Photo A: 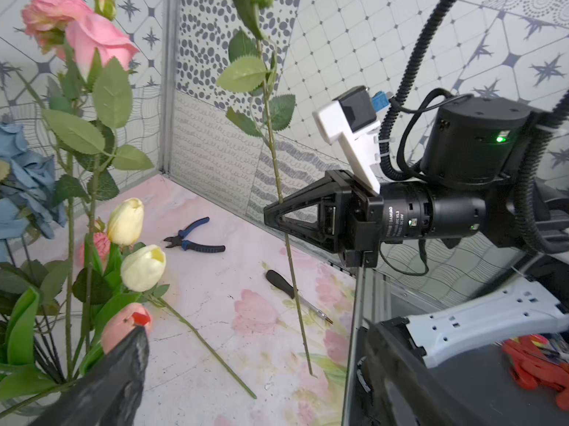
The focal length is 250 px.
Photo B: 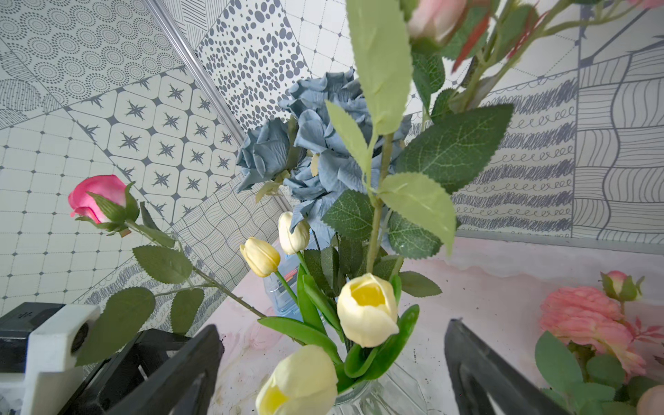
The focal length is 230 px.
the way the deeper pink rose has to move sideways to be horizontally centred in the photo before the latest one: right.
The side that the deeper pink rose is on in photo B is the left.
